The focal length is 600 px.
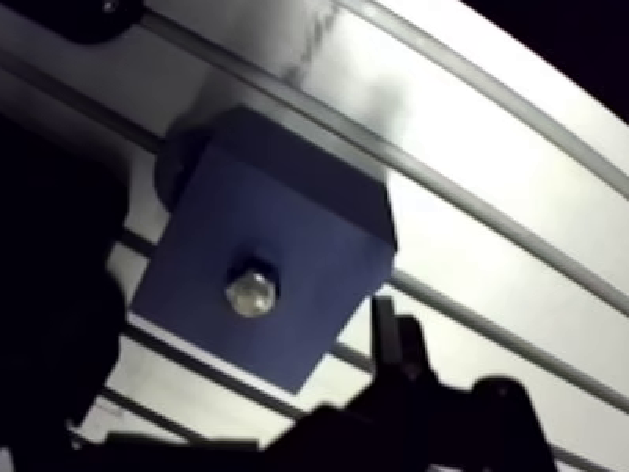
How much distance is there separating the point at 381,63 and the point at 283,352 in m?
0.126

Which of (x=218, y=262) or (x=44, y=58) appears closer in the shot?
(x=218, y=262)

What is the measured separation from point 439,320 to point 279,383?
10.3cm

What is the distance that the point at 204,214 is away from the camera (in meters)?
0.204

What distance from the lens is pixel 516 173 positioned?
263 millimetres

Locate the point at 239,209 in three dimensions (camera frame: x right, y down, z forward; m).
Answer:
(-0.025, -0.009, 0.203)

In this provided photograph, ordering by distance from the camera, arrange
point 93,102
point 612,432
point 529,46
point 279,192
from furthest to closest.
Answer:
1. point 612,432
2. point 93,102
3. point 529,46
4. point 279,192

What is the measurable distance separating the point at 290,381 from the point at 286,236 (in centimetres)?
6.1

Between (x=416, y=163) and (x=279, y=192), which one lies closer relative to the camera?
(x=279, y=192)

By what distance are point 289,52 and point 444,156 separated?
82mm

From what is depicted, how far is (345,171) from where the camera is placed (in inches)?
9.91

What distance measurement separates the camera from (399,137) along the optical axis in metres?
0.260

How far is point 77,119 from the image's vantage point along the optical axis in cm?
26.6

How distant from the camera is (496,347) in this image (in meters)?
0.301

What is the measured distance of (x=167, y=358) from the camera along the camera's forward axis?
1.037 feet

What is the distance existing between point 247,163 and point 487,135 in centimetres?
11.7

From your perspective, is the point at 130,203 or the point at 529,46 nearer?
the point at 529,46

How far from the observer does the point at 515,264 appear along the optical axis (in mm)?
282

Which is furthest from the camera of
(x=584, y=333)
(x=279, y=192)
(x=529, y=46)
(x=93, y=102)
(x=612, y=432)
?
(x=612, y=432)

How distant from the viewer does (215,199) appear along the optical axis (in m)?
0.202

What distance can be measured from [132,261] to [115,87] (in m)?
0.088

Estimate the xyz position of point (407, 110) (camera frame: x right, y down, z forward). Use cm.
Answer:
(4.0, -5.5, 25.5)

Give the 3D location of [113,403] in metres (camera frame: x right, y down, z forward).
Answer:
(-0.119, 0.098, 0.332)
